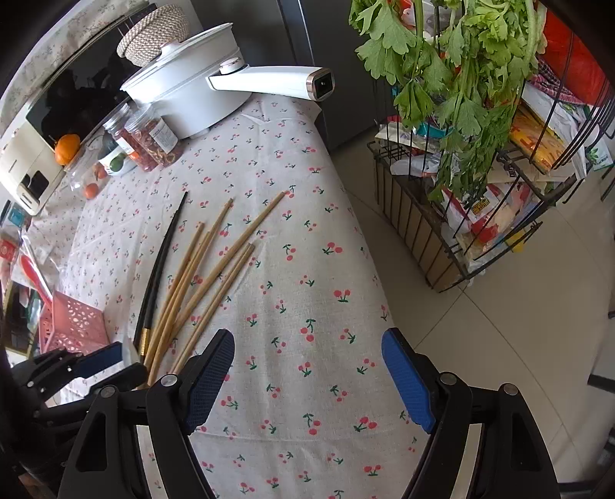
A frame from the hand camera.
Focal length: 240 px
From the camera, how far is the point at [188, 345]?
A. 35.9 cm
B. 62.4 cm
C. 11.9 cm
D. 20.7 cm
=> D.
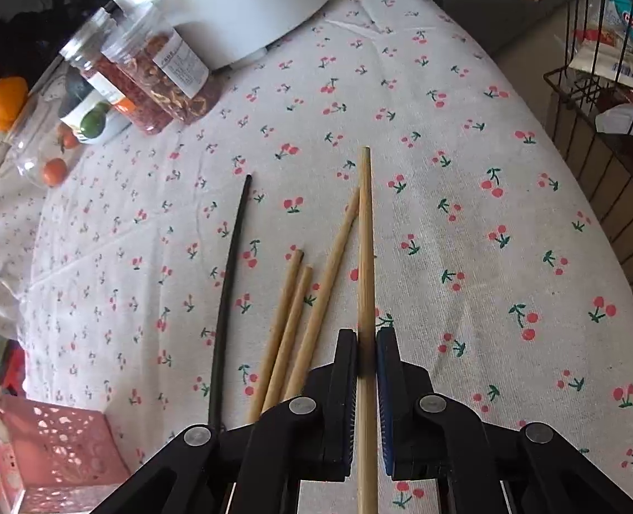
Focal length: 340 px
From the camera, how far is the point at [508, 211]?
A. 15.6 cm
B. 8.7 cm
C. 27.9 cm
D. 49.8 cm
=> A.
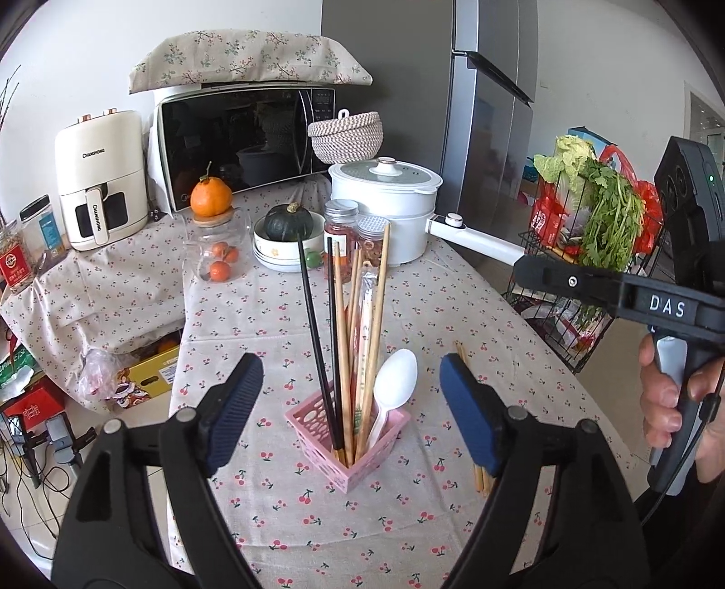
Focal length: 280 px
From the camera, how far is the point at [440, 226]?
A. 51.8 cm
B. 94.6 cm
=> A.
